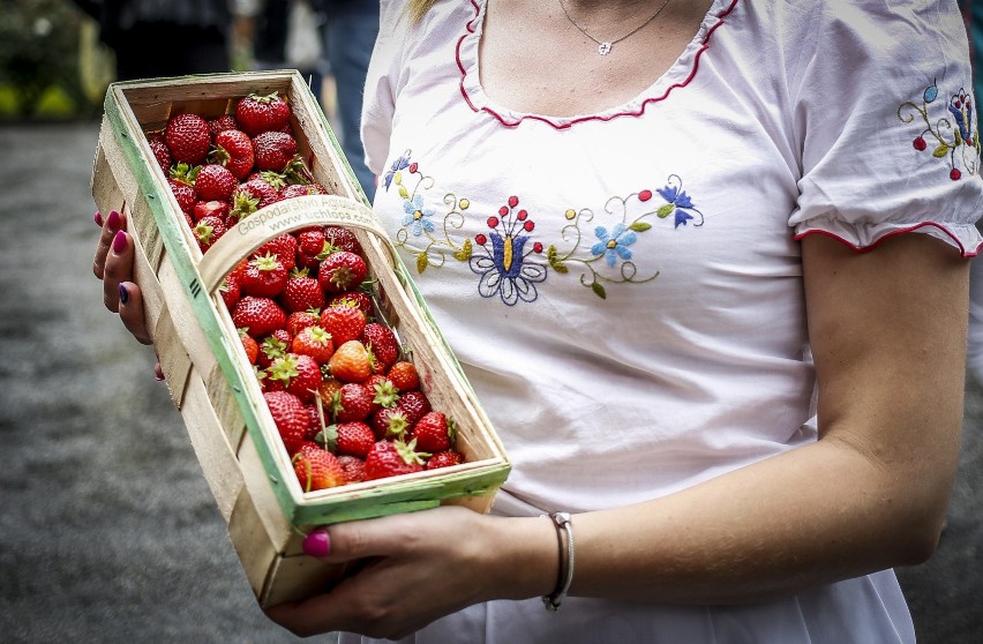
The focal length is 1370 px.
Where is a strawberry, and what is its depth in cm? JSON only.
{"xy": [287, 418], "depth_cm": 88.5}
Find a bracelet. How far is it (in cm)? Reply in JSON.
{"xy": [563, 560], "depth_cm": 86.8}
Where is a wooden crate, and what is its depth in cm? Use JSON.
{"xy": [217, 343], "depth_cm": 87.0}
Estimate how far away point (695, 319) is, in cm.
90.5
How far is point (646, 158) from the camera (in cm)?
91.2
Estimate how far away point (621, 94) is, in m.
0.958
